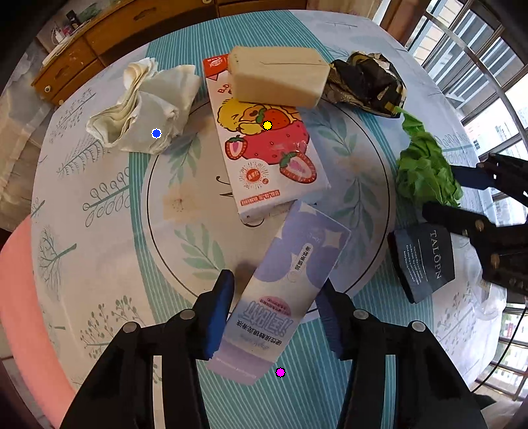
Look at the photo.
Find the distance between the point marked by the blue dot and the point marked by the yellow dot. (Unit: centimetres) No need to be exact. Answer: 8
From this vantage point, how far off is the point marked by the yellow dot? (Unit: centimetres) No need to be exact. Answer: 10
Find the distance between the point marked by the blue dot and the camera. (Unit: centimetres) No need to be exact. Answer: 12
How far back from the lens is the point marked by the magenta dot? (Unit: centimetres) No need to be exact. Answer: 12
